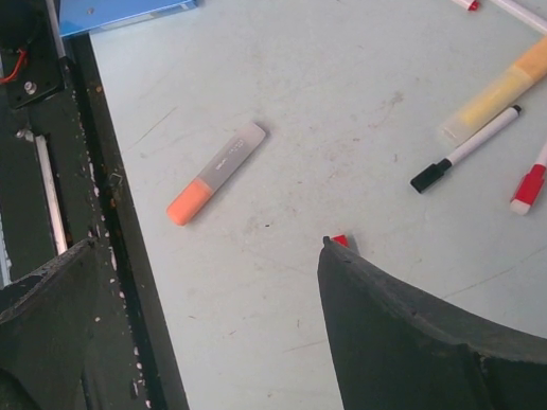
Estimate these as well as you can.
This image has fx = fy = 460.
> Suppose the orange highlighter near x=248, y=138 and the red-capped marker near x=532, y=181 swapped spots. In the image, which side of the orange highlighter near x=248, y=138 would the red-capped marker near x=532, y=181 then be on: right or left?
left
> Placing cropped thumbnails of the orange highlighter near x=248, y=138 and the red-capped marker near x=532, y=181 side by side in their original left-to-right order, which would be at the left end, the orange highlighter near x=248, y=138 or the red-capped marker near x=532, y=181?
the orange highlighter
